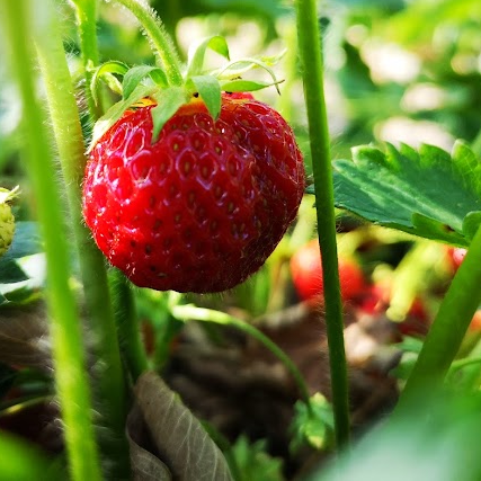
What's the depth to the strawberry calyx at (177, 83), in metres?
0.182 metres.
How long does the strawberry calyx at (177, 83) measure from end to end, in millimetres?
26 millimetres.
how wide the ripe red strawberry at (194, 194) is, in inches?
1.2 inches.
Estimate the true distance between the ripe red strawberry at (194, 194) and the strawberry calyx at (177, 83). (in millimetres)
17 millimetres.
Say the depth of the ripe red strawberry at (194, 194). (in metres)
0.178 metres.
